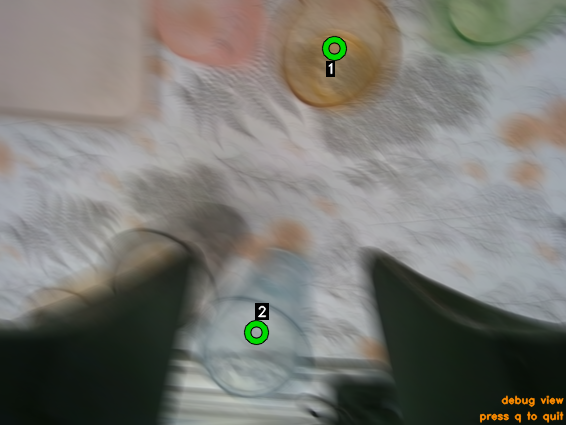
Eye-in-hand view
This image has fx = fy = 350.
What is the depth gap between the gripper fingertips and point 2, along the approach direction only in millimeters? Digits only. 16
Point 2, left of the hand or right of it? left
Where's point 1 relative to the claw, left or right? right
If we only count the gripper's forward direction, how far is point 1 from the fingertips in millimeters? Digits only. 243
